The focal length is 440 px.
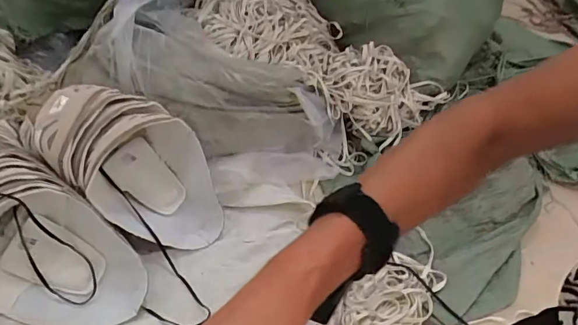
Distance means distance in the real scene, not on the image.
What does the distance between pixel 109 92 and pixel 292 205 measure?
0.392m

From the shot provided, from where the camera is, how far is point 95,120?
0.704 m

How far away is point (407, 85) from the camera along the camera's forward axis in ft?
3.192

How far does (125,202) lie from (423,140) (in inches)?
23.22

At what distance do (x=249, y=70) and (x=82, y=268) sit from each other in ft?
1.416

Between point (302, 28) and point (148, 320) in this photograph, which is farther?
point (302, 28)

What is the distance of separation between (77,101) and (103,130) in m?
0.081

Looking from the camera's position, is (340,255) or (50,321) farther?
(50,321)

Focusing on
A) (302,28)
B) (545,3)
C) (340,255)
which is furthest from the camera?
(545,3)

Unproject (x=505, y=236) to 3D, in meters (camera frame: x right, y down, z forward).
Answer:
(0.390, 0.133, 0.789)

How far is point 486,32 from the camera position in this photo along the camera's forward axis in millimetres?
1085

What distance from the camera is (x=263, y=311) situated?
21.6 cm

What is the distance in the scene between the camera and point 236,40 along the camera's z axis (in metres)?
0.883

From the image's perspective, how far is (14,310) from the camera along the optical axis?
2.091ft

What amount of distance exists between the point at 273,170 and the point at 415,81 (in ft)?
1.298

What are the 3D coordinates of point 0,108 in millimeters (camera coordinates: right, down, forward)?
(-546, -102, 828)

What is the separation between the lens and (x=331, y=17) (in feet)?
3.361

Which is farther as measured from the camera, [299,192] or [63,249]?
[299,192]

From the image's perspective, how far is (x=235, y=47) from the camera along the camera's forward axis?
2.903ft

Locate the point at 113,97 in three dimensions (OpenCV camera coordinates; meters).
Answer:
(-0.310, -0.115, 0.776)

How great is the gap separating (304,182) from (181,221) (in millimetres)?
265

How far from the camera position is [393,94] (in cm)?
91.2

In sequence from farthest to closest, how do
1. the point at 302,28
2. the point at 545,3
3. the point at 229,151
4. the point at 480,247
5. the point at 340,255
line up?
1. the point at 545,3
2. the point at 302,28
3. the point at 229,151
4. the point at 480,247
5. the point at 340,255
